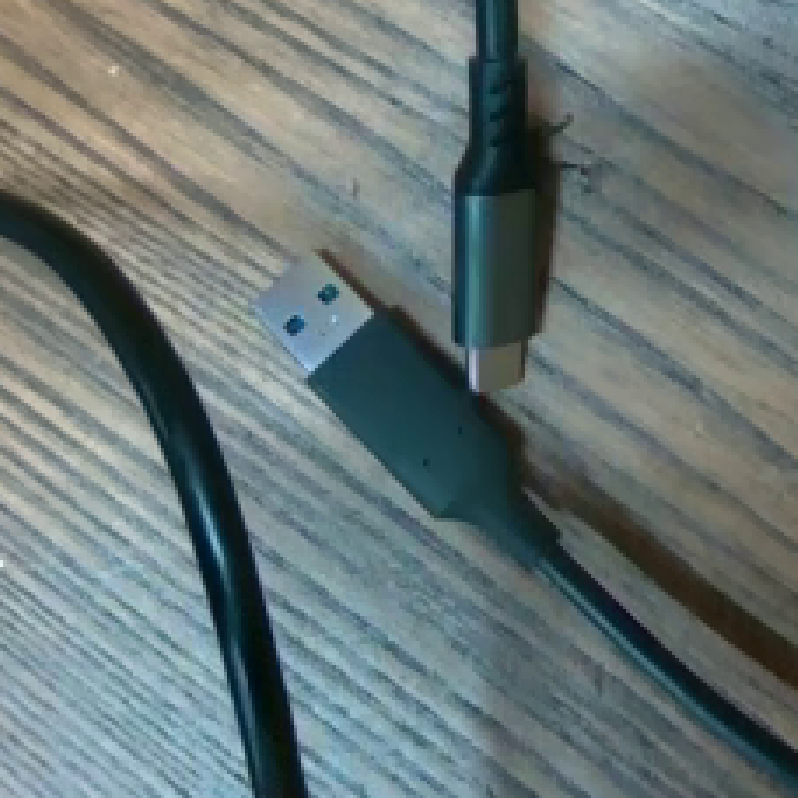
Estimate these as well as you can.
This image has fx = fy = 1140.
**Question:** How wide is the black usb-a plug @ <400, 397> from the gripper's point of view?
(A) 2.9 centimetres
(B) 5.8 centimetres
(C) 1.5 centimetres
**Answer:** (C) 1.5 centimetres

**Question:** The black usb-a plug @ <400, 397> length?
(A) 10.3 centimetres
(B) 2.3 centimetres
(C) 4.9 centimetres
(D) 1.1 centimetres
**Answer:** (C) 4.9 centimetres

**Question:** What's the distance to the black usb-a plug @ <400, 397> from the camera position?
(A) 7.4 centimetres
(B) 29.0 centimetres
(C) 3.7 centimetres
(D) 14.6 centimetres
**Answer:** (D) 14.6 centimetres

